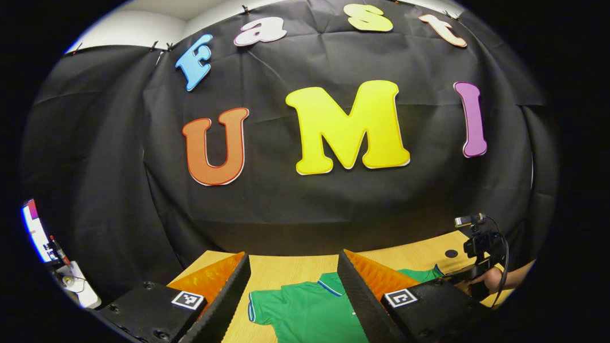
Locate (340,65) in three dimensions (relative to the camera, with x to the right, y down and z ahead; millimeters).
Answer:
(118, -386, 483)

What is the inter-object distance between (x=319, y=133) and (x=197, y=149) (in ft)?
1.442

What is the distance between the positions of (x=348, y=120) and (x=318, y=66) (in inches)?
9.06

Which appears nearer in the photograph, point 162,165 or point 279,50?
point 279,50

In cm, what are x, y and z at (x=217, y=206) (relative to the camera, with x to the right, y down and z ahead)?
(-31.5, 14.4, 59.3)

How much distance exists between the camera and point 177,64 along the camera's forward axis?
0.570m

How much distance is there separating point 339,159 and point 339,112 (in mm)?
159

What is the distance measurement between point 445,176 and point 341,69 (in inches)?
20.30

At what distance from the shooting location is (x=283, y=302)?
1.159ft

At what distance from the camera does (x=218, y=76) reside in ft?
1.817

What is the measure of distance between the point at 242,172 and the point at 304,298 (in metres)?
0.469

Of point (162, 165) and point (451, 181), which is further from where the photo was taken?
point (162, 165)

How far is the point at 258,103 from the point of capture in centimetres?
53.9

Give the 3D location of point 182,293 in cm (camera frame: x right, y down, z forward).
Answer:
(-6.3, 7.1, 5.7)

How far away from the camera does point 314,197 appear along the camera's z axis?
0.546m

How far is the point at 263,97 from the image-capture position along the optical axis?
1.753ft

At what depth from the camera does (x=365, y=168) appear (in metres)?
0.518

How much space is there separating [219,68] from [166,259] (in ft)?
3.169

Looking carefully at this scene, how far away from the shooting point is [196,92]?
0.571 meters

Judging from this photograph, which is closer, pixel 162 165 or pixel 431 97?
pixel 431 97

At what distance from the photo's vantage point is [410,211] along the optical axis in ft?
1.709
